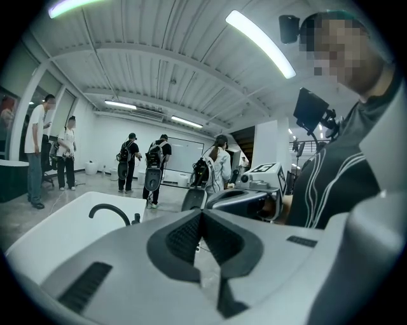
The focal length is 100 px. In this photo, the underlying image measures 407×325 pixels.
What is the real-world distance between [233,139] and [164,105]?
3246 millimetres

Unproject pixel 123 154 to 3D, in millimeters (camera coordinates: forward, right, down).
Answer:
(1965, -1951, -203)

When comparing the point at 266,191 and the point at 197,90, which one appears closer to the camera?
the point at 266,191

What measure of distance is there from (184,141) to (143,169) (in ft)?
7.112

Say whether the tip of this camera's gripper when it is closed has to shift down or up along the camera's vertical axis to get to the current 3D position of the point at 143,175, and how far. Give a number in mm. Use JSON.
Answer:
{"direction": "down", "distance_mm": 377}

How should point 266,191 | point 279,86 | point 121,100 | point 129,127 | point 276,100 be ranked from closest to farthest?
1. point 266,191
2. point 279,86
3. point 276,100
4. point 121,100
5. point 129,127

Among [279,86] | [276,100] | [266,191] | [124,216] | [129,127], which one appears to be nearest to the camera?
[266,191]

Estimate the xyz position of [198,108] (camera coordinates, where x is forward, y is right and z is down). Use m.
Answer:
(2.833, -0.136, -1.736)

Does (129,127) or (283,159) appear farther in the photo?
(129,127)

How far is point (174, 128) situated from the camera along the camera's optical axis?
3903mm

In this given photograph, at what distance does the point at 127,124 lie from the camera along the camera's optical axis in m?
3.202

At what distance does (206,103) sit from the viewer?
2.486 m

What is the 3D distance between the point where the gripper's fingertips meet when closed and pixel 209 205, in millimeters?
14

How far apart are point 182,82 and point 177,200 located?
9.648ft

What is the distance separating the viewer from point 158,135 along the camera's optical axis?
147.96 inches

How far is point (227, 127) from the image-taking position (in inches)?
135.97

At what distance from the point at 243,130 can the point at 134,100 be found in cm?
386.0

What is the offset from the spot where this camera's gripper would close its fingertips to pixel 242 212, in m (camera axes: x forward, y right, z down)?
(0.015, 0.051, 0.019)

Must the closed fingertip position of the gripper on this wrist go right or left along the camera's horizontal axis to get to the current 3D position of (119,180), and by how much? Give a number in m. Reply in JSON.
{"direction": "left", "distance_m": 2.137}

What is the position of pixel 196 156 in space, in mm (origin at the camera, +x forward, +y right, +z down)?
(2593, -168, -172)

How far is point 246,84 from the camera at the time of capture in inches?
59.10

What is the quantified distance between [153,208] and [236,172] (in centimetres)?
242.5

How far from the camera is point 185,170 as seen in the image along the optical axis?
8.333 ft

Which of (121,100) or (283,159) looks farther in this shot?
(121,100)

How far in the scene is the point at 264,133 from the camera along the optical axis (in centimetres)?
243.4

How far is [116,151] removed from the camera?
3.077 metres

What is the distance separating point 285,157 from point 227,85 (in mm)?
1866
